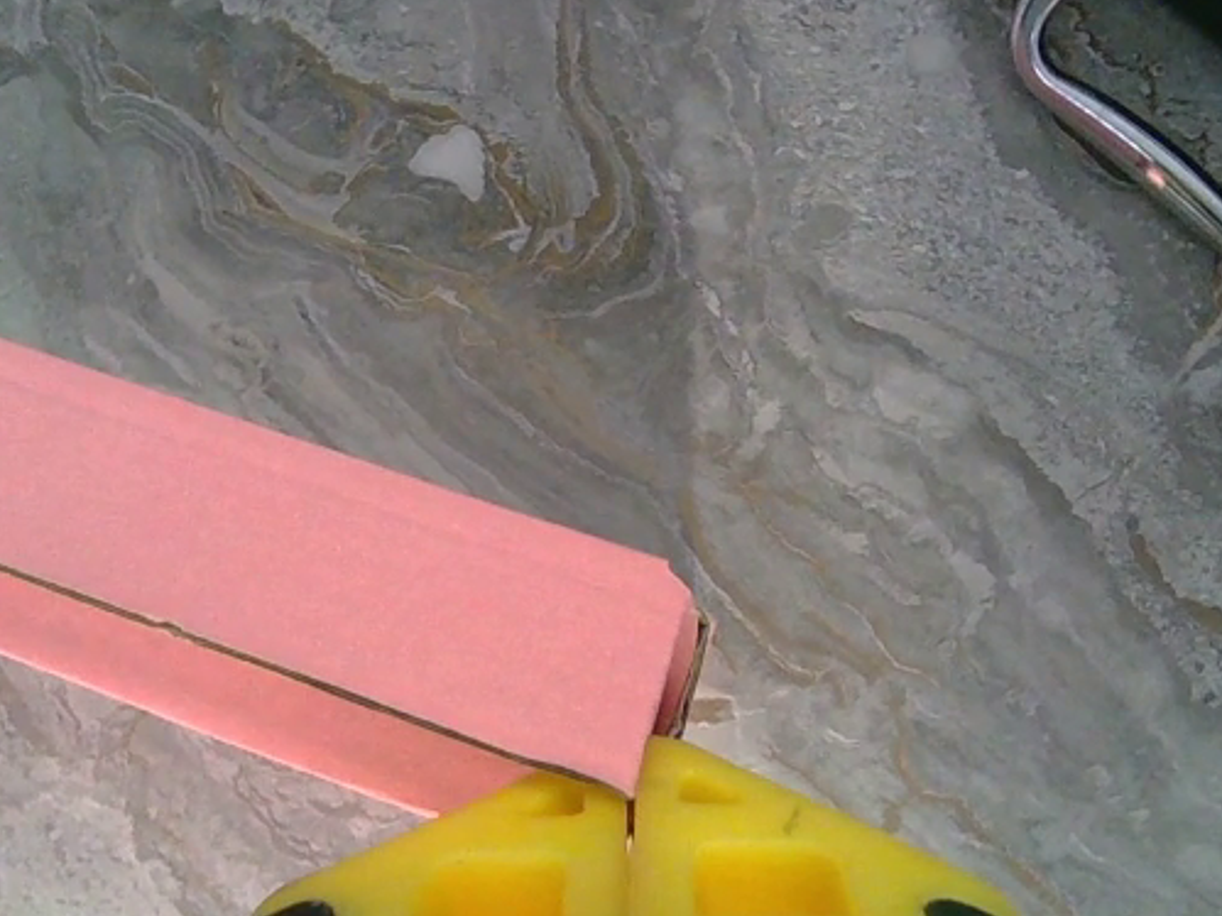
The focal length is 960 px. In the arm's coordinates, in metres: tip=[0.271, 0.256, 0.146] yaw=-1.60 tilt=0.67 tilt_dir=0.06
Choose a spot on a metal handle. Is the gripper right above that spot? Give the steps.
Metal handle: at (1090, 116)
Spot straight below the gripper: (666, 719)
Error right in the picture ≈ 0.107 m
Error up in the picture ≈ 0.140 m
Picture right, in the arm's axes = (cos(yaw), sin(yaw)) = (cos(-1.60), sin(-1.60)) = (-0.029, -1.000)
Picture up, in the arm's axes = (-sin(yaw), cos(yaw)) = (1.000, -0.029)
Move = error right × picture right + error up × picture up = 0.107 × (-0.029, -1.000) + 0.140 × (1.000, -0.029) = (0.137, -0.111) m
New position = tip + move = (0.271, 0.256) + (0.137, -0.111) = (0.408, 0.145) m
Distance to move = √(0.137² + (-0.111)²) = 0.176 m
Lined up (within 0.02 m)? 0.176 ≥ 0.02, so no
